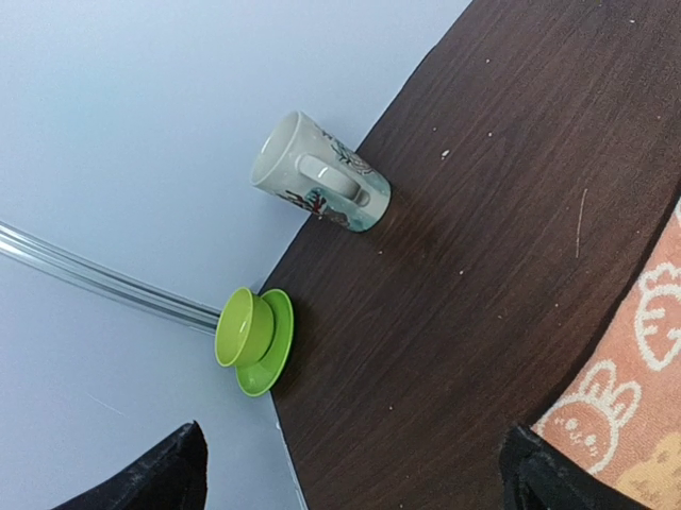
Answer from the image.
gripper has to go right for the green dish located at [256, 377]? No
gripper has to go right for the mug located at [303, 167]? No
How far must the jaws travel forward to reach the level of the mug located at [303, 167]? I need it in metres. 0.25 metres
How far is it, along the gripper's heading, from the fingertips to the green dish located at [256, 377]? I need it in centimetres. 29 centimetres
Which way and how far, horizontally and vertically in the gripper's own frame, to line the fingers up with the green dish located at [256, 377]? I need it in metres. 0.13 metres to the left / 0.24 metres down
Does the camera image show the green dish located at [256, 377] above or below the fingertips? Above
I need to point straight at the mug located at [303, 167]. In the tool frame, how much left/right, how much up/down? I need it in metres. 0.04 metres to the left / 0.04 metres up
